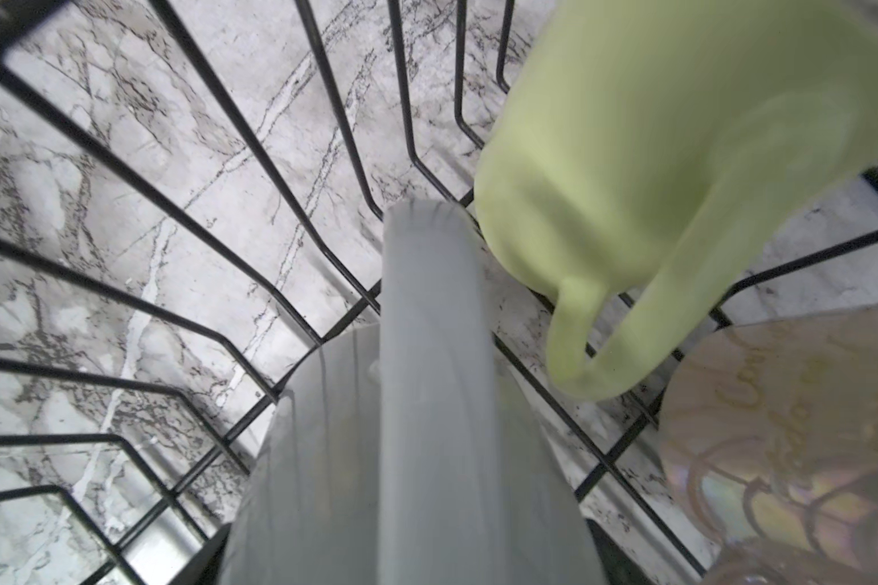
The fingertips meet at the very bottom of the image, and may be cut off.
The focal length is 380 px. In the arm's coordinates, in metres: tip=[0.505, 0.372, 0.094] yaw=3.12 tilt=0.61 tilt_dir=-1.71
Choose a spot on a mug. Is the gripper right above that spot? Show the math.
Mug: pixel (814, 414)
Going straight down, the gripper lands at: (395, 479)
Offset right in the picture ≈ 0.108 m
Offset up in the picture ≈ 0.031 m
Picture right, in the arm's axes = (cos(yaw), sin(yaw)) = (cos(3.12), sin(3.12)) = (-1.000, 0.022)
Picture up, in the arm's axes = (-sin(yaw), cos(yaw)) = (-0.022, -1.000)
Move = offset right * picture right + offset up * picture up = 0.108 * (-1.000, 0.022) + 0.031 * (-0.022, -1.000) = (-0.109, -0.029) m
Target = tip + move = (0.505, 0.372) + (-0.109, -0.029) = (0.396, 0.343) m
Length of the move = sqrt((-0.109)^2 + (-0.029)^2) = 0.113 m
Lined up (within 0.02 m)? 0.113 >= 0.02, so no
